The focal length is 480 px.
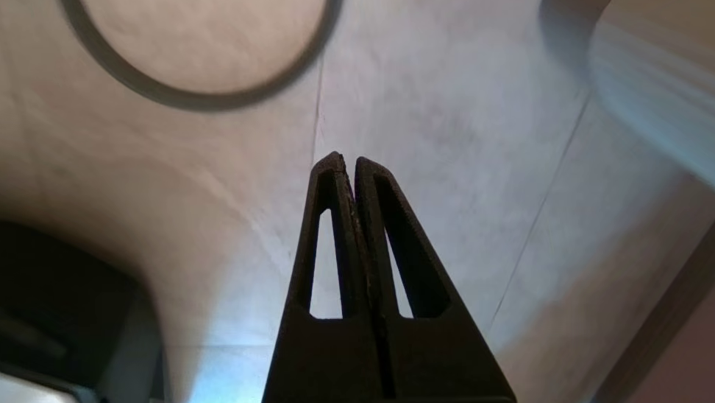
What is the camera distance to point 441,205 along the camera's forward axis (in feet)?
2.00

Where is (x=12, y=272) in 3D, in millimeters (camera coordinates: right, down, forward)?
(-305, 63, 386)

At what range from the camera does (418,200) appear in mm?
598

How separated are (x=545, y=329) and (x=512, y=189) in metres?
0.29

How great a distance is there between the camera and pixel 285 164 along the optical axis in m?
0.54

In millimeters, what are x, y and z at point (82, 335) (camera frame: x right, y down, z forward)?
(-250, 122, 403)

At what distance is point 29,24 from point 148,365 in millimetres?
400

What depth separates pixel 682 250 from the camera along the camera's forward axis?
0.73 metres

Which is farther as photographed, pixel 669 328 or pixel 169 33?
pixel 669 328

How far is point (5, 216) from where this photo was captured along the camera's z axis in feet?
1.69

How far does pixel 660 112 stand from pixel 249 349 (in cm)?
59.3

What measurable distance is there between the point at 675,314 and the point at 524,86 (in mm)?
481

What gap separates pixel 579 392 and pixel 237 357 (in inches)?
24.44

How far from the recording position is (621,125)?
58.7 centimetres

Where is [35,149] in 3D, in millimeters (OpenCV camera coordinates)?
(-351, -57, 477)

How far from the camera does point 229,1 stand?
42.8 cm

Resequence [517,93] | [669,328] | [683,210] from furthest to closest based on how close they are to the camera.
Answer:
[669,328] → [683,210] → [517,93]

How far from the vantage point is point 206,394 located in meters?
0.75

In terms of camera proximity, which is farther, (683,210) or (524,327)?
(524,327)

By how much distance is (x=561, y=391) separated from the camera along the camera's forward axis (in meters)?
0.88

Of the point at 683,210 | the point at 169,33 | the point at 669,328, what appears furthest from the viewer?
the point at 669,328

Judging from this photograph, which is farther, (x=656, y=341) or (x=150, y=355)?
(x=656, y=341)

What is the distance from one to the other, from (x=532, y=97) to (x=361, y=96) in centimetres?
19.6
